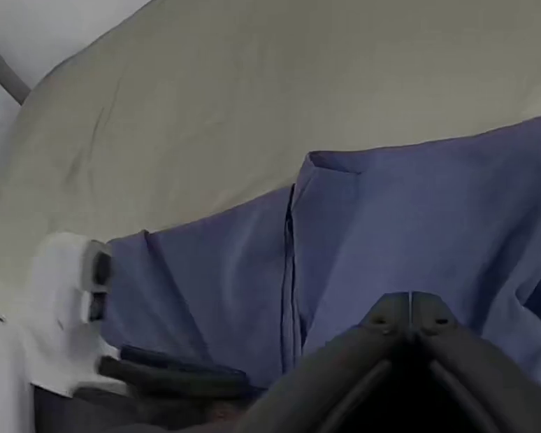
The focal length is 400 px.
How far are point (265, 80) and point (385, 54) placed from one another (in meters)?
0.133

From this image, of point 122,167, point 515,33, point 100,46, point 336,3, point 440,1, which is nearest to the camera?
point 515,33

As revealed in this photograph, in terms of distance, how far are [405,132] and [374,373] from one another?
0.215 meters

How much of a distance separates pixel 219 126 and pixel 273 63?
8.9 cm

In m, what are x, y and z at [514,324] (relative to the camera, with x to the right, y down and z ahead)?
(0.086, 0.045, 0.128)

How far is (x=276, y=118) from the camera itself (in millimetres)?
348

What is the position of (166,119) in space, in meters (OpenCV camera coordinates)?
(-0.131, -0.110, 0.476)

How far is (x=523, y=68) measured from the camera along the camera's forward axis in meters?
0.219

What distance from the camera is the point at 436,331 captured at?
0.275 ft

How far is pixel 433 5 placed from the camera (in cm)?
30.2

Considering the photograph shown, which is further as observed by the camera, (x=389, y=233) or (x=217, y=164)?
(x=217, y=164)

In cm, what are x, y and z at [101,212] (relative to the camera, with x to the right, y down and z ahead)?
(-20.1, 0.4, 45.9)

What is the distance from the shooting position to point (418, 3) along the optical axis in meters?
0.316

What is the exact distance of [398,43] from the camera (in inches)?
11.98

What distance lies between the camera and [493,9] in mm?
259

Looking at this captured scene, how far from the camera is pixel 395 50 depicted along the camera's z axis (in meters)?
0.302

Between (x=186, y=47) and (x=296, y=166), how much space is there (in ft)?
1.267

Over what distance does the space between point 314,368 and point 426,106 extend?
231 millimetres

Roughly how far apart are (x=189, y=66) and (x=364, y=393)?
21.00 inches

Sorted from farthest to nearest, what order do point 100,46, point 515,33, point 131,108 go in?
point 100,46 → point 131,108 → point 515,33

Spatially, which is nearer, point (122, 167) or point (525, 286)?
point (525, 286)

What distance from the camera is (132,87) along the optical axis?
63.1cm
